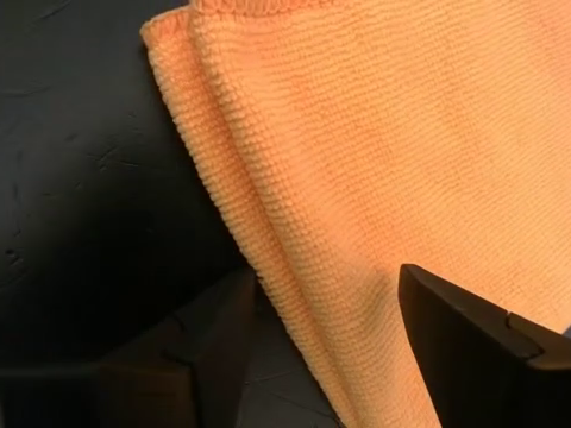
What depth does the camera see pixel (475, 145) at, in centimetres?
About 12.9 cm
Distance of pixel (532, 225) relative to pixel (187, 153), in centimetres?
About 12.6 cm
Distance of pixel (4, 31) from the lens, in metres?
About 0.083 m
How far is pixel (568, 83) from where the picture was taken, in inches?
About 5.7 in
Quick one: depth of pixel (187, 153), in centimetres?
About 9.9 cm
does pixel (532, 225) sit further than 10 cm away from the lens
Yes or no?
Yes
